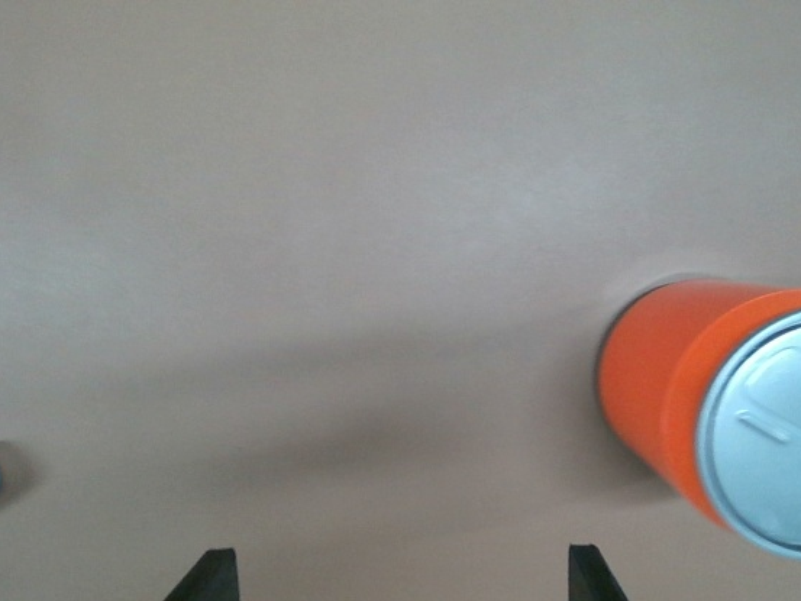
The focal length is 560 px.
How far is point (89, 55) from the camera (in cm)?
50.5
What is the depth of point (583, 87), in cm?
50.4
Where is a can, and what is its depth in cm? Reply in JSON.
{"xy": [753, 394], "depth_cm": 34.3}
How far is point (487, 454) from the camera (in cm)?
56.2
